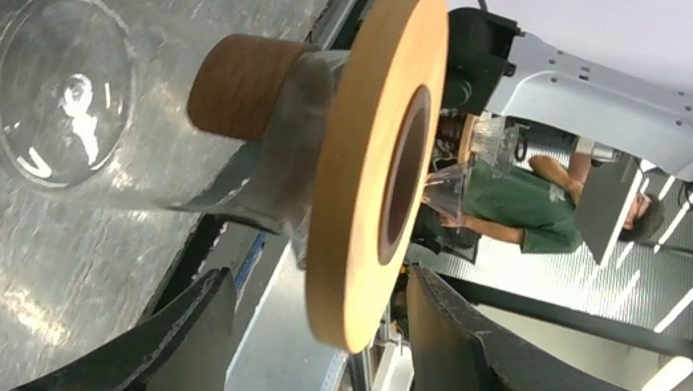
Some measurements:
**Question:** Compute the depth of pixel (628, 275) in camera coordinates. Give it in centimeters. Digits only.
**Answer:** 416.3

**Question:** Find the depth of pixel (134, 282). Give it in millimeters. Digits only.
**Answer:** 312

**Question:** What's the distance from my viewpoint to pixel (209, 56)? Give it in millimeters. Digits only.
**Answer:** 191

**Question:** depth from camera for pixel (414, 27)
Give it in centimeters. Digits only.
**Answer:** 15.7

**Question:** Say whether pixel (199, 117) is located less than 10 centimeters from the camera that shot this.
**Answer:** No.

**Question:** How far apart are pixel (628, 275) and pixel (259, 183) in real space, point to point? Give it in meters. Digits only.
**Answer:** 4.515

